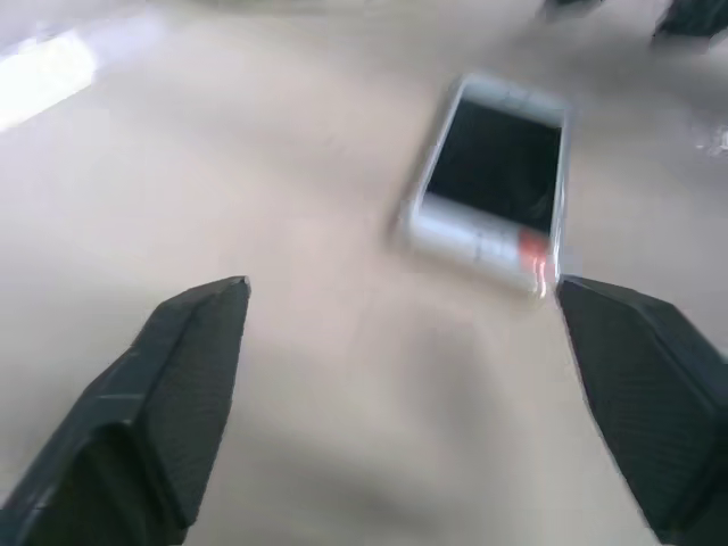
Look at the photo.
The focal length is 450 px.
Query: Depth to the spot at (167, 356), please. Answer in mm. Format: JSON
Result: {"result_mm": 63}
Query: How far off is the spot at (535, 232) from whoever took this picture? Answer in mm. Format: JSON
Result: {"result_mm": 151}
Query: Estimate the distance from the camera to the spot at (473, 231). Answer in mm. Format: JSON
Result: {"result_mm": 148}
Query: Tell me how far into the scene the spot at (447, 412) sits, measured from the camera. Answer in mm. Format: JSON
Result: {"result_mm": 105}
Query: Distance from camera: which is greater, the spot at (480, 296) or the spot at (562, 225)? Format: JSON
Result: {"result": "spot at (562, 225)"}
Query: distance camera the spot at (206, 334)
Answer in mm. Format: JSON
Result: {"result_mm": 75}
